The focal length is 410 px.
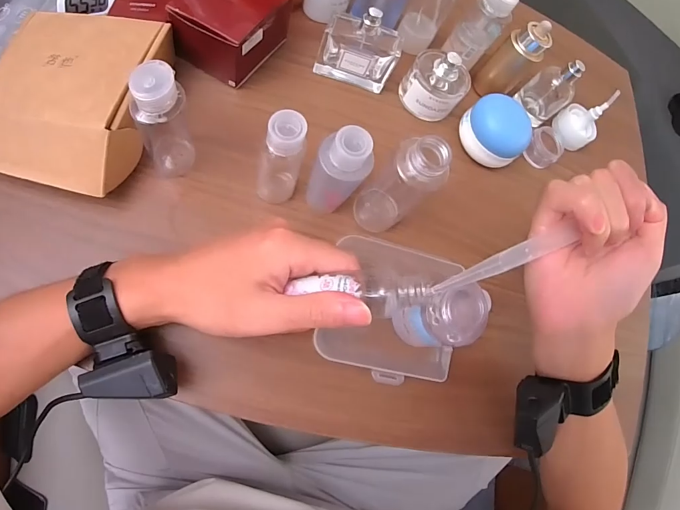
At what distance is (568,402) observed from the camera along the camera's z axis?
0.257 m

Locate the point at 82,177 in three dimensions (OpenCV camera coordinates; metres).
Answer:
(-0.187, -0.056, 0.254)

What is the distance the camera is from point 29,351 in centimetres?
21.0

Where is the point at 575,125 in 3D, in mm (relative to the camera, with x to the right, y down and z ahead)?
(268, -146, 397)

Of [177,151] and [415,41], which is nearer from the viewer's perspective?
[177,151]

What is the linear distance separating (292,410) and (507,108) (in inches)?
12.68

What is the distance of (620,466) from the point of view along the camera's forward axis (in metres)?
0.262

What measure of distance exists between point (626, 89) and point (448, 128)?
1.217 feet

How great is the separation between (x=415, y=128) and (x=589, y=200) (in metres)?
0.214

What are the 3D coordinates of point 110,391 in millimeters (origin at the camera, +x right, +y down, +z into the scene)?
(-152, 91, 232)

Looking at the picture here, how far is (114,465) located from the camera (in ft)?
1.389

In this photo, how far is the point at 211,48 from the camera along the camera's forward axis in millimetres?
291

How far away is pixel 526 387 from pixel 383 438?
124mm

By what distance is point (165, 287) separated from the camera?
0.235 meters

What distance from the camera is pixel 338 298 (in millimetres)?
221

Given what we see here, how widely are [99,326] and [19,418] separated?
0.428 m

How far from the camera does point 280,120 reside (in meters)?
0.227

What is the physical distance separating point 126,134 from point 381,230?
0.214 m

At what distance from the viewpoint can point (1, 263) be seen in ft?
0.834
